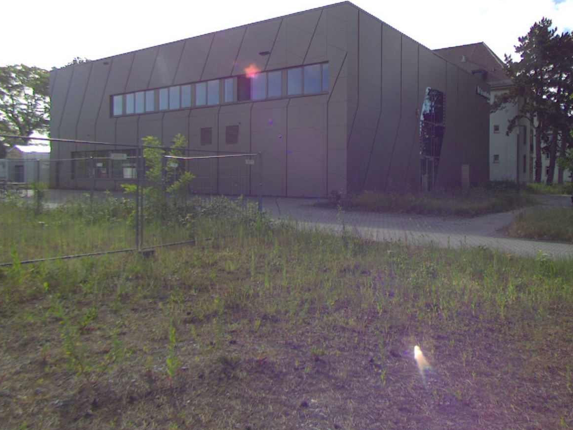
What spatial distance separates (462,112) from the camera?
1552 inches

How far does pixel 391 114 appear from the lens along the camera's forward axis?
2890cm

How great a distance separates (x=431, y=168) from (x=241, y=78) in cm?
1459

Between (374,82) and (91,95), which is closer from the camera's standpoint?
(374,82)

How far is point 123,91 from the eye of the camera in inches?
1431

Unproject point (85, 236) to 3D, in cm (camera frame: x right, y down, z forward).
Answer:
(-417, 43, 1049)

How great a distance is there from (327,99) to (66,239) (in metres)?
17.6

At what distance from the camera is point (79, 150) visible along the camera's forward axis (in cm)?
4013

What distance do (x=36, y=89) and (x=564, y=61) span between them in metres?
72.6

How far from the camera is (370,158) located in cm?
2704

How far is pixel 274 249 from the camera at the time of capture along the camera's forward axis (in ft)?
27.2

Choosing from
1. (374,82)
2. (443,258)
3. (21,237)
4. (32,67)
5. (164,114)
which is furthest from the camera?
(32,67)

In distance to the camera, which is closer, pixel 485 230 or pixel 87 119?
pixel 485 230

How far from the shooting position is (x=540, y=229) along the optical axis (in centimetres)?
1183

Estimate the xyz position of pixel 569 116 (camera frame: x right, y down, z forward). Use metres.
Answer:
(31.69, -10.58, 53.29)

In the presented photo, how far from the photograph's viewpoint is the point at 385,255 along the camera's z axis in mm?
8897

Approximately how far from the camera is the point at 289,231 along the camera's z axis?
1060 cm

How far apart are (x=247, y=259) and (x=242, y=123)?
21728 mm

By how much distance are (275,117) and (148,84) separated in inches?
470

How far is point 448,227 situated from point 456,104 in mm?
27666

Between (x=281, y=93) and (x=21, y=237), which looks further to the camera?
(x=281, y=93)

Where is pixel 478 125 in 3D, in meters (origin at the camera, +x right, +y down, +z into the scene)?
(17.26, -7.70, 43.05)

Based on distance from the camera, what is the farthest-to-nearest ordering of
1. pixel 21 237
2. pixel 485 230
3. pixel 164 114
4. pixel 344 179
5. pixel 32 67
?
pixel 32 67, pixel 164 114, pixel 344 179, pixel 485 230, pixel 21 237
